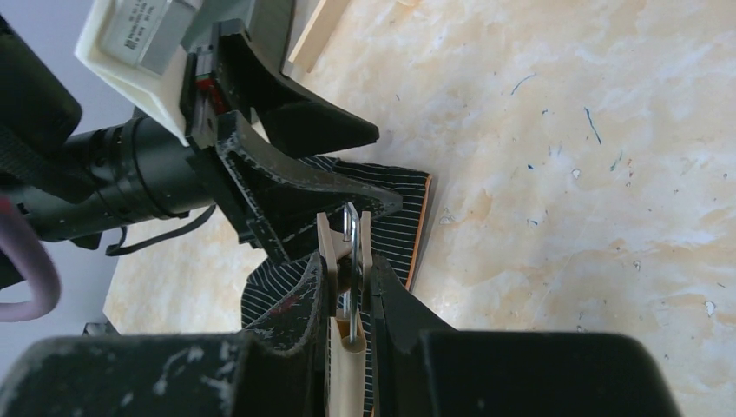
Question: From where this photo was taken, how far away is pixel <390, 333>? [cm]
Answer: 7.5 centimeters

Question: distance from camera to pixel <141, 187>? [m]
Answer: 0.192 meters

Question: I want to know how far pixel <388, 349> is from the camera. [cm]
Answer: 6.6 centimeters

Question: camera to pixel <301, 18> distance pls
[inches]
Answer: 17.9 inches

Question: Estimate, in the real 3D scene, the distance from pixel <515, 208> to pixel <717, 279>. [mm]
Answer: 95 millimeters

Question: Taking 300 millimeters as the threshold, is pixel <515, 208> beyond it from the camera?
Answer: Nope

